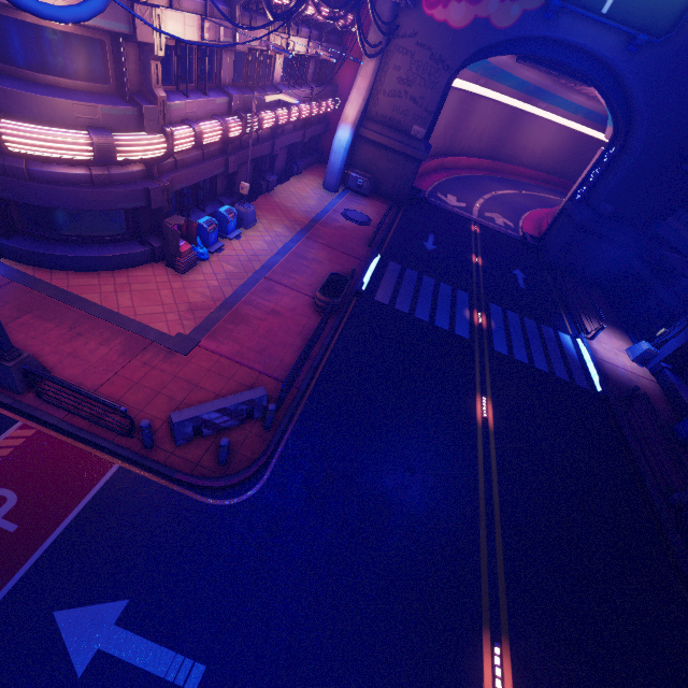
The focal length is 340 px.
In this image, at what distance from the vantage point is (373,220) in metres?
23.4

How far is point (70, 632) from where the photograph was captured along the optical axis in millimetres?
6148

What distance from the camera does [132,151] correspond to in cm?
1042

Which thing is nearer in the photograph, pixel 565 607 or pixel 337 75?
pixel 565 607

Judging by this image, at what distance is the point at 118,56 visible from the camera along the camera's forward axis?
9.41m

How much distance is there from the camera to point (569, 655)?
8180 mm

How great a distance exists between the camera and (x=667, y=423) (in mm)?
16094

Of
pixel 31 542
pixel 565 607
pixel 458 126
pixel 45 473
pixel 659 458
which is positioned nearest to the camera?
pixel 31 542

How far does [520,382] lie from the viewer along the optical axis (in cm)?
1541

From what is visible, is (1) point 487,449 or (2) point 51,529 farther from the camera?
(1) point 487,449

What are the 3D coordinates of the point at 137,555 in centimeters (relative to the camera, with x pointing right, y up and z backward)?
(-433, -442, -720)

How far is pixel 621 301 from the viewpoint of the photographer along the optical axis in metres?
24.3

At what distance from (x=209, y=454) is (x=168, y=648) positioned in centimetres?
379

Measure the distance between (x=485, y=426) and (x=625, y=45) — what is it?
77.5 feet

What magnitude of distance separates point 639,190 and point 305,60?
2319cm

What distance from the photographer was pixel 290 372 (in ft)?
32.8

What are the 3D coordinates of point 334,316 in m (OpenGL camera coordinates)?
(-0.39, 1.16, -14.61)

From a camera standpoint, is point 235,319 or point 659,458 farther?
point 659,458

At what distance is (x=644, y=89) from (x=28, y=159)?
99.8ft

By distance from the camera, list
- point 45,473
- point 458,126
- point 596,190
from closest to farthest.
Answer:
point 45,473 → point 596,190 → point 458,126

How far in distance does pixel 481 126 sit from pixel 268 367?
46.6 m

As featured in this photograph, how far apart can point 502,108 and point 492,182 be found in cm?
870

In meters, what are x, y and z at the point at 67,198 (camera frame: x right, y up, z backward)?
(-8.47, 4.46, -10.53)
